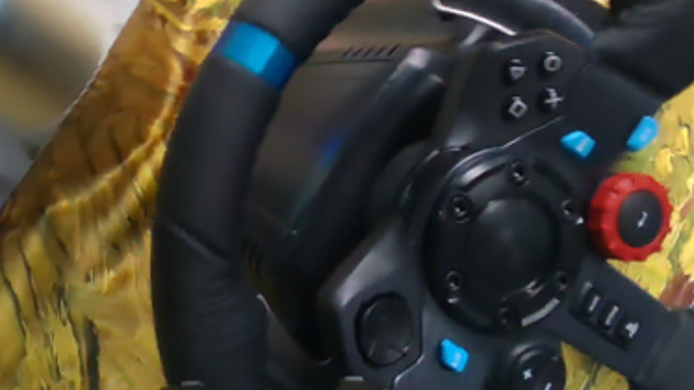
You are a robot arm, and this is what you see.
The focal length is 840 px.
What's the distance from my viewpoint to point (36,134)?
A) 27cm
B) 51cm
B)

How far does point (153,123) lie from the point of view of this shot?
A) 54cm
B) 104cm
A)

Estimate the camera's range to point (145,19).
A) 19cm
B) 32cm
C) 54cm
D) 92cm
C)

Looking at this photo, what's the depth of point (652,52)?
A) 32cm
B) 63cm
A)

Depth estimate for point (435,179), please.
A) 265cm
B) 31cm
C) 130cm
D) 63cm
B)

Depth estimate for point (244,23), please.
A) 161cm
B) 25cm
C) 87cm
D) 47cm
B)

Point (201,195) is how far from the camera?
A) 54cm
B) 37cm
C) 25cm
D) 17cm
C)

